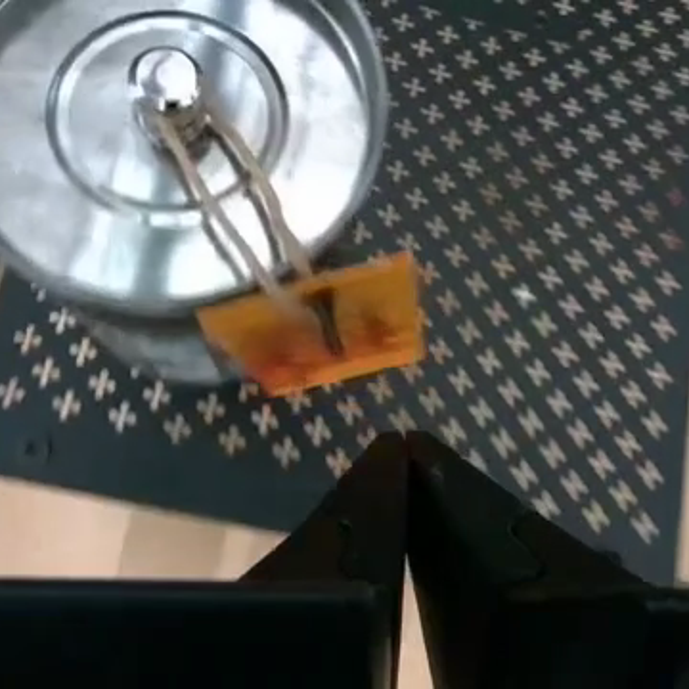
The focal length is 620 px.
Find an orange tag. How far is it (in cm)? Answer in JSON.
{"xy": [295, 353], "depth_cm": 11.1}
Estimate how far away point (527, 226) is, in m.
0.20
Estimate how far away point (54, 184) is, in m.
0.10
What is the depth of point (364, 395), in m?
0.19
